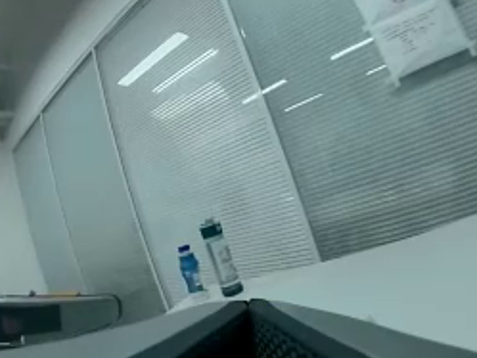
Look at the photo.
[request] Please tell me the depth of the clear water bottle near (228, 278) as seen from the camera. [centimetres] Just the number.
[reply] 90.2
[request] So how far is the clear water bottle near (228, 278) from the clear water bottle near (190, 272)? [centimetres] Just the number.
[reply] 13.3
